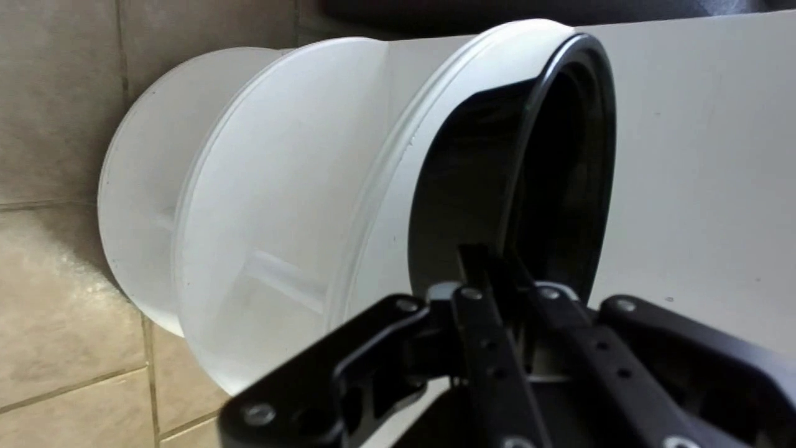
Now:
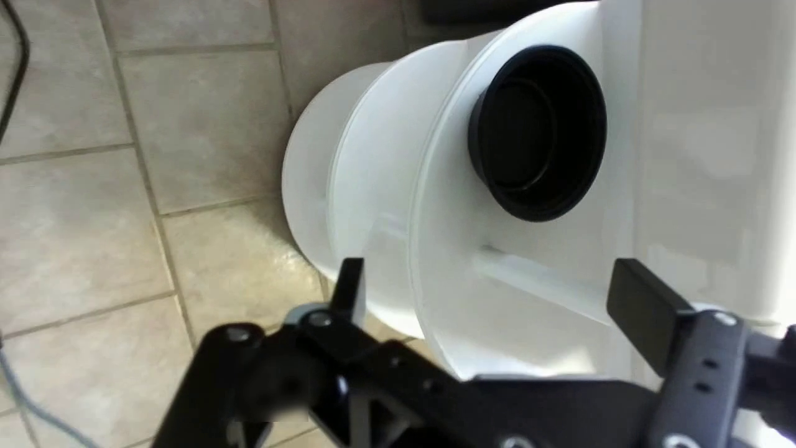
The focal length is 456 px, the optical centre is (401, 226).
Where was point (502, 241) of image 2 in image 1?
hidden
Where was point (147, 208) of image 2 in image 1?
out of view
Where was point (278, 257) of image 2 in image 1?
[80, 291]
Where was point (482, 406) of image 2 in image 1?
on the gripper
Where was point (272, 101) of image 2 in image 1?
[96, 67]
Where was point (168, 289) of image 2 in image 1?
out of view
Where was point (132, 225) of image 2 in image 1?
out of view
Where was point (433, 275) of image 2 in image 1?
hidden
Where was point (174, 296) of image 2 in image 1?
out of view
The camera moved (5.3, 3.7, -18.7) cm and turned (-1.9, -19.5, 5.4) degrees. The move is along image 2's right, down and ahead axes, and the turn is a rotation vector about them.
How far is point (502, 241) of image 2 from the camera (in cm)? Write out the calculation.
Match in image 1: hidden, so can't triangulate
Estimated depth ≈ 52.8 cm
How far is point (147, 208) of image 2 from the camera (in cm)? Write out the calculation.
Match in image 1: out of view, so can't triangulate
Estimated depth ≈ 88.5 cm
